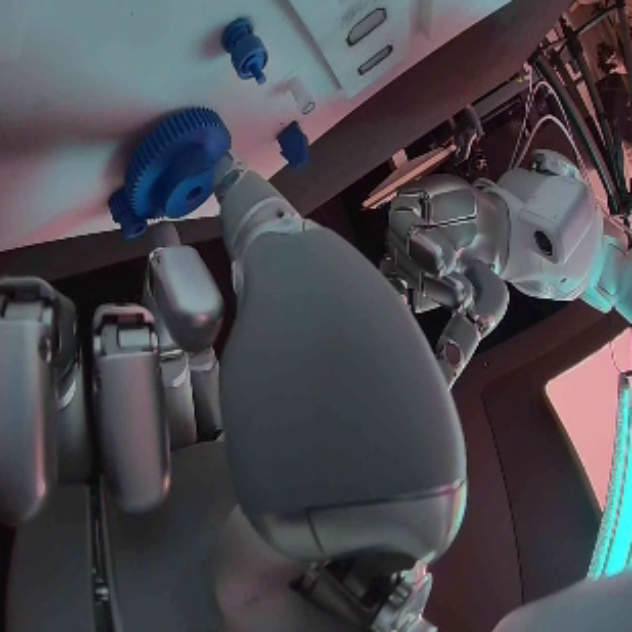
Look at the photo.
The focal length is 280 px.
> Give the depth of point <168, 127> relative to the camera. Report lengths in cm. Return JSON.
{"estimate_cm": 9.8}
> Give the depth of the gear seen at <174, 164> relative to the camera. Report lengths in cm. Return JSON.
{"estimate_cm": 10.8}
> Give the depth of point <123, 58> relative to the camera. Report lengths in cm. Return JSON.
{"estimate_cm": 5.8}
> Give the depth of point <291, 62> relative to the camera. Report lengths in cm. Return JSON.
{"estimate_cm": 11.8}
